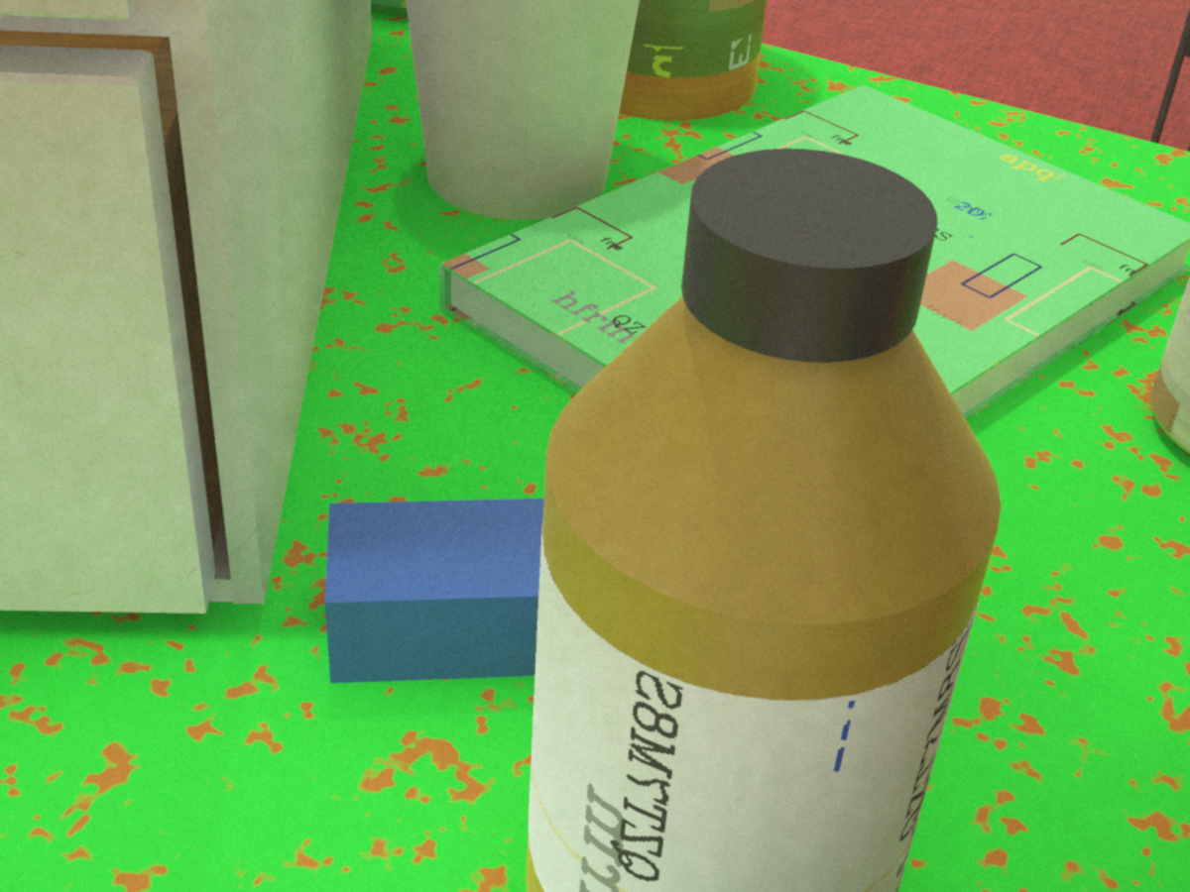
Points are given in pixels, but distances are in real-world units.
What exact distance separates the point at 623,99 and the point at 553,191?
7.5 centimetres

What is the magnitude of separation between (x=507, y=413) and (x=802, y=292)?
20.2 cm

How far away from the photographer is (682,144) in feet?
1.64

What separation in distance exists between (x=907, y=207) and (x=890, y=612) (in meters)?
0.05

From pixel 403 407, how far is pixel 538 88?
0.10m

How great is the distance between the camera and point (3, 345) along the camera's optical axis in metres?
0.27

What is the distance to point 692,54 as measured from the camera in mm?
498

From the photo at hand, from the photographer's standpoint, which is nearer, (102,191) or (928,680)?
(928,680)

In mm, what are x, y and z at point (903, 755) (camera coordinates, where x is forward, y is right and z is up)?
(215, 42, -42)

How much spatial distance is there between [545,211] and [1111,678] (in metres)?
0.21

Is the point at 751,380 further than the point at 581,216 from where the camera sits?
No

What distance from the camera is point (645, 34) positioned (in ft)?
1.62

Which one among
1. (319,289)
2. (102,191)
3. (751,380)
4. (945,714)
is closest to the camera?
(751,380)

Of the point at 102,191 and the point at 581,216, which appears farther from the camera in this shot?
the point at 581,216

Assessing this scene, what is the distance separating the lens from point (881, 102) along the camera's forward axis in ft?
1.64

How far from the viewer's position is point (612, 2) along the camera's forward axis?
16.47 inches

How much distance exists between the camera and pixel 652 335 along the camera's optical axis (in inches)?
8.08

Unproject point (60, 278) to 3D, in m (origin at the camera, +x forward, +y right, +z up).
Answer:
(0.259, -0.088, 0.028)

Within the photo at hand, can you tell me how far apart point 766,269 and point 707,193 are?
0.02 metres

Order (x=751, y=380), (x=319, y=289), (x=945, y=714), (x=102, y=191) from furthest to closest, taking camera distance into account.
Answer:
(x=319, y=289) → (x=102, y=191) → (x=945, y=714) → (x=751, y=380)

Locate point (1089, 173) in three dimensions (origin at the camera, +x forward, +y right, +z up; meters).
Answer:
(0.498, 0.157, 0.086)

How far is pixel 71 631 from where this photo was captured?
31.1cm

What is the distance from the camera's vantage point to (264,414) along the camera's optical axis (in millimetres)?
315
